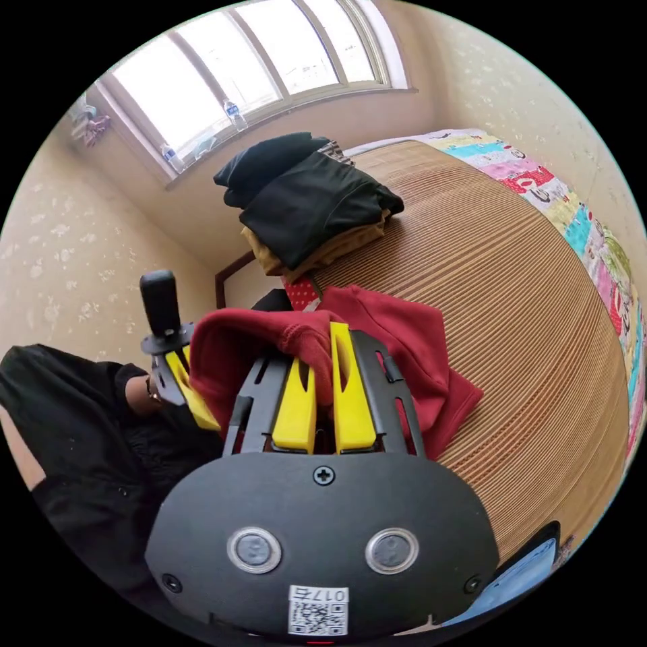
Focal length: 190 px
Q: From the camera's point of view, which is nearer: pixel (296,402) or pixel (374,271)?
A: pixel (296,402)
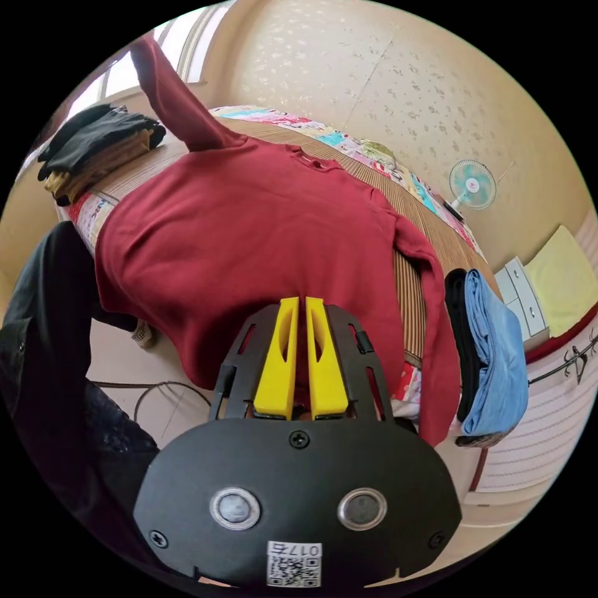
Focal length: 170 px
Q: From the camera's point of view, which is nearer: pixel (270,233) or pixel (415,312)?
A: pixel (270,233)
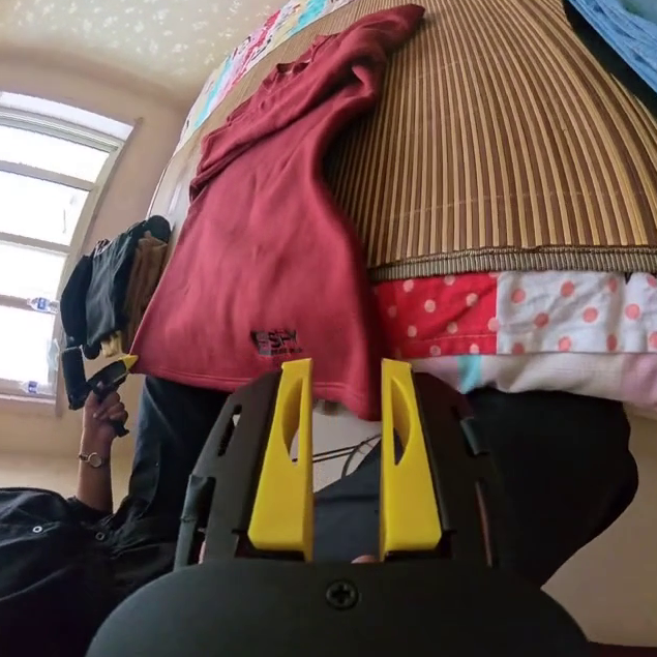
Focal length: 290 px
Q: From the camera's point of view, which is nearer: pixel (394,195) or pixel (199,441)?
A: pixel (394,195)
